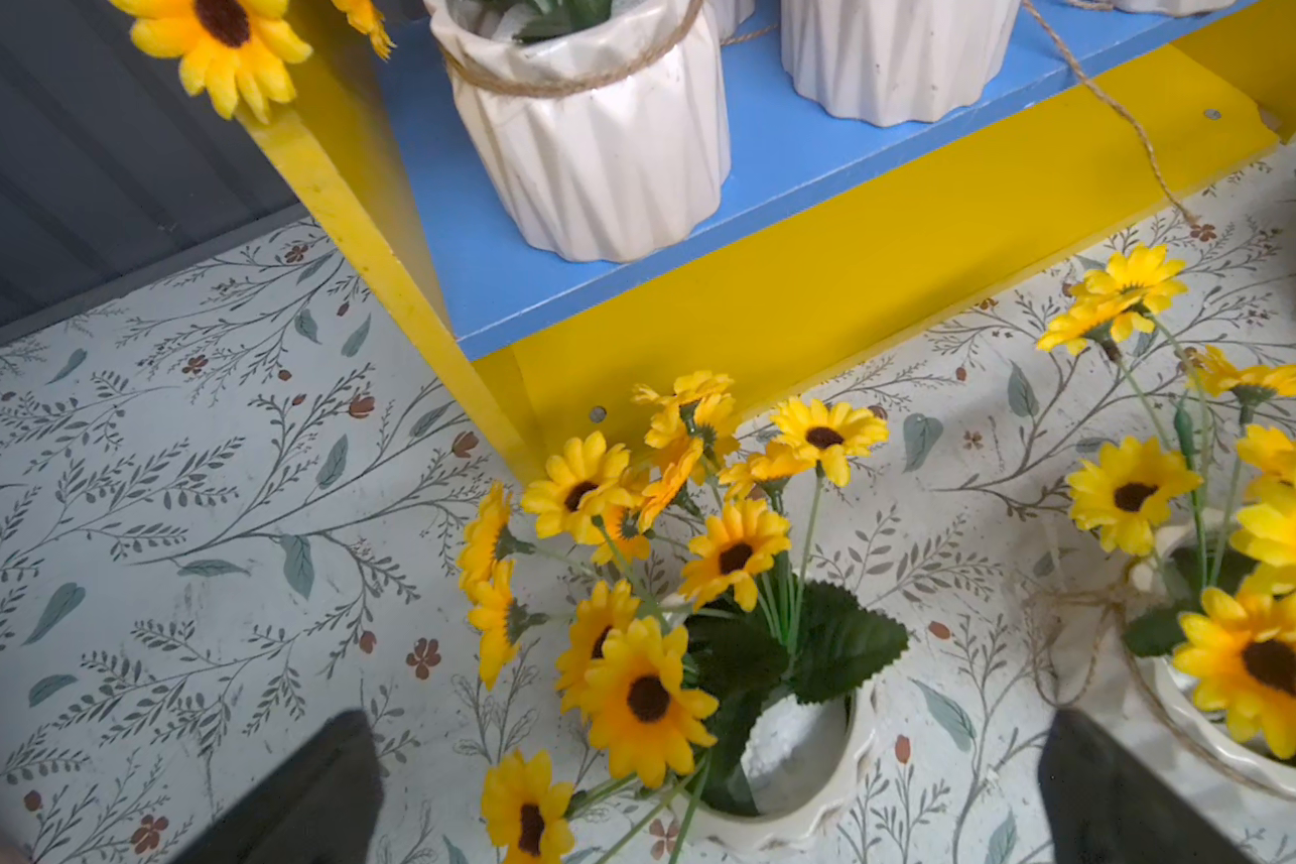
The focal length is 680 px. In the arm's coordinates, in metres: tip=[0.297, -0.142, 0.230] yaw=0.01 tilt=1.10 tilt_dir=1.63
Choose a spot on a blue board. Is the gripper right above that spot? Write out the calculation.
Blue board: at (802, 154)
Where the gripper would land: (754, 819)
Offset right in the picture: about 0.032 m
Offset up in the picture: about 0.199 m
Picture right, in the arm's axes = (cos(yaw), sin(yaw)) = (cos(0.01), sin(0.01)) = (1.000, 0.010)
Picture up, in the arm's axes = (-sin(yaw), cos(yaw)) = (-0.010, 1.000)
Move = offset right * picture right + offset up * picture up = 0.032 * (1.000, 0.010) + 0.199 * (-0.010, 1.000) = (0.030, 0.199) m
New position = tip + move = (0.297, -0.142) + (0.030, 0.199) = (0.327, 0.057) m
Length of the move = sqrt(0.030^2 + 0.199^2) = 0.201 m
Lined up (within 0.02 m)? 0.201 >= 0.02, so no
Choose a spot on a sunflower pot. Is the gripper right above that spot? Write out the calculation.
Sunflower pot: at (595, 113)
Where the gripper would land: (754, 819)
Offset right in the picture: about -0.031 m
Offset up in the picture: about 0.152 m
Picture right, in the arm's axes = (cos(yaw), sin(yaw)) = (cos(0.01), sin(0.01)) = (1.000, 0.010)
Picture up, in the arm's axes = (-sin(yaw), cos(yaw)) = (-0.010, 1.000)
Move = offset right * picture right + offset up * picture up = -0.031 * (1.000, 0.010) + 0.152 * (-0.010, 1.000) = (-0.033, 0.152) m
New position = tip + move = (0.297, -0.142) + (-0.033, 0.152) = (0.264, 0.010) m
Length of the move = sqrt((-0.033)^2 + 0.152^2) = 0.156 m
Lined up (within 0.02 m)? 0.156 >= 0.02, so no
